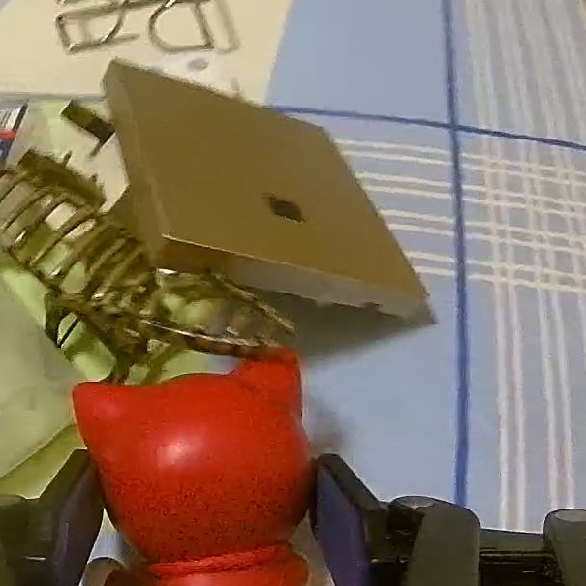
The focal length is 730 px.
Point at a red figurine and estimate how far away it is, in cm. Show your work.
Pixel: (200, 458)
Endpoints: (113, 521), (307, 505)
Span in the image = √((307 - 113)² + (521 - 505)²) = 195 px
True span ≈ 3.5 cm
Depth = focal length × true span / span in the image = 730 × 3.5 / 195 = 13.1 cm
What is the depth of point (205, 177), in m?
0.196
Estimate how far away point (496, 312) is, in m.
0.216
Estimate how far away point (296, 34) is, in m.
0.313
